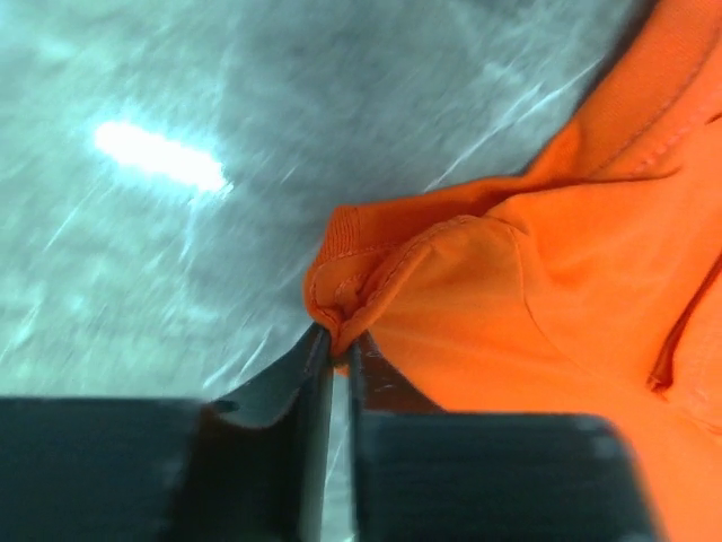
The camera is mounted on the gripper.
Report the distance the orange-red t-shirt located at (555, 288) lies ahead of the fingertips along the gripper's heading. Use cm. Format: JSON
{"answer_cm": 2.1}
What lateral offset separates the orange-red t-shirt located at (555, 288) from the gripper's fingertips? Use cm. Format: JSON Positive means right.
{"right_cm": 8.0}
